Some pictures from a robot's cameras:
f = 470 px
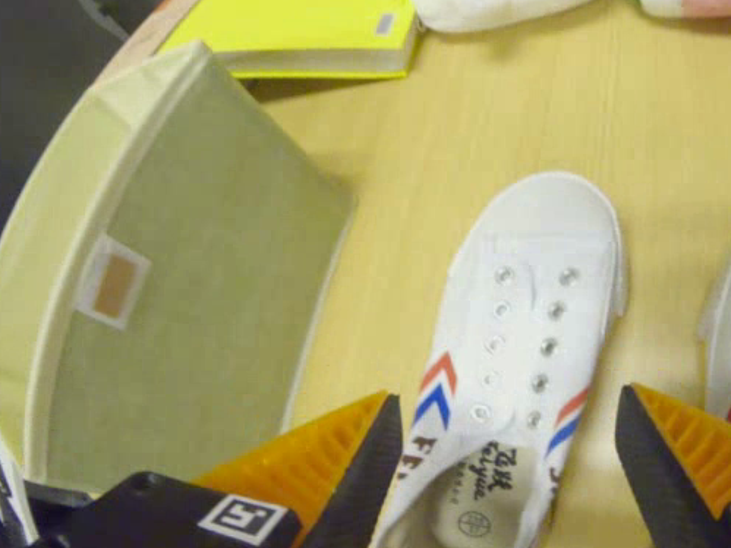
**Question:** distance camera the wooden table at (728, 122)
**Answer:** ~0.207 meters

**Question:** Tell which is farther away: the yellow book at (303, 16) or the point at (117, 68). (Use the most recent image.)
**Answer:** the point at (117, 68)

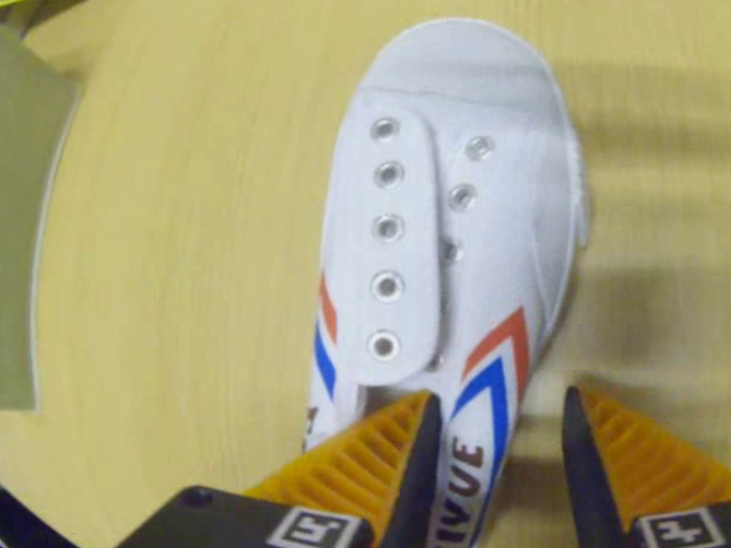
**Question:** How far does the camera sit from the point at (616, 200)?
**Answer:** ~0.155 meters

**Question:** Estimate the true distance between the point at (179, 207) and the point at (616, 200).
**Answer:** ~0.201 meters

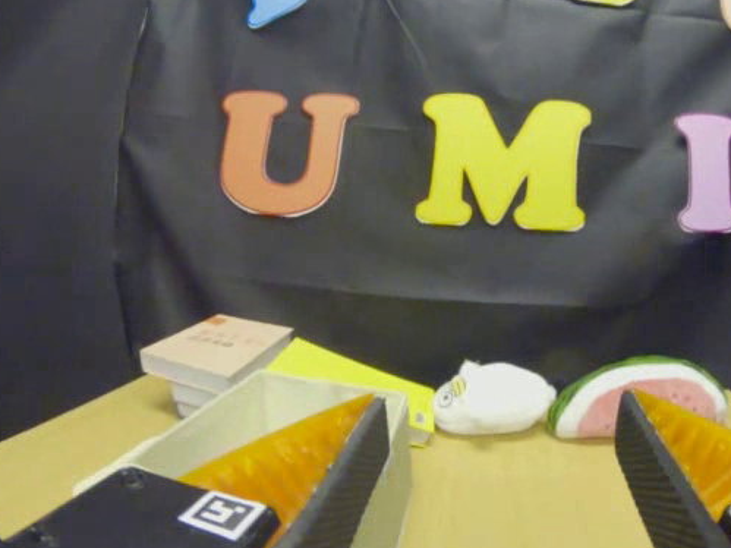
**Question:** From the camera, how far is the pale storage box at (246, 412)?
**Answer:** ~0.514 meters

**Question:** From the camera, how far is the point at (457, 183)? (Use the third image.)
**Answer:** ~0.900 meters

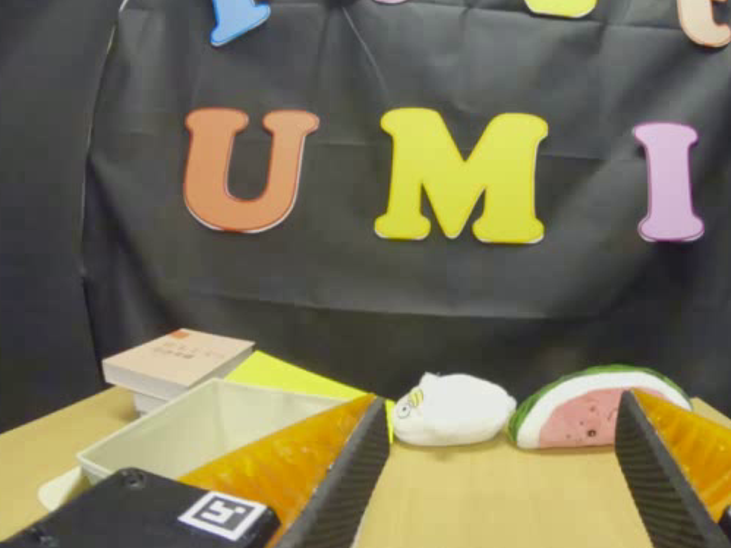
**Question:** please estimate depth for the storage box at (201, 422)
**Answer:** ~0.541 meters

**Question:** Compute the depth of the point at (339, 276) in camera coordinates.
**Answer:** ~0.960 meters

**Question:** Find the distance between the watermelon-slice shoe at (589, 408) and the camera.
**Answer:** ~0.618 meters

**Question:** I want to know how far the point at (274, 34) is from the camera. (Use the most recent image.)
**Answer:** ~0.934 meters

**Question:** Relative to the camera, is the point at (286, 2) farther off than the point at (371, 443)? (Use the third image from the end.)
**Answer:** yes

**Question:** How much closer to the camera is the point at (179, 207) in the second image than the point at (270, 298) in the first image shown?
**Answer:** 0.063 meters

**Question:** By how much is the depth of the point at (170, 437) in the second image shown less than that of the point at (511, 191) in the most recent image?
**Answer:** 0.684 meters

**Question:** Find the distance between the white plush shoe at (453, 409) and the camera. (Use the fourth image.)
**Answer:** ~0.667 meters

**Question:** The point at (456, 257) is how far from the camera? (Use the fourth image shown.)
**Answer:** ~0.927 meters

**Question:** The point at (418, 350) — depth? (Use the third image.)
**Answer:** ~0.965 meters

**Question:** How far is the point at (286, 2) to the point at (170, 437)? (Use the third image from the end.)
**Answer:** ~0.274 meters

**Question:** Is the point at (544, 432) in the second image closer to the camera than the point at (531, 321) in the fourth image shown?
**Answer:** yes

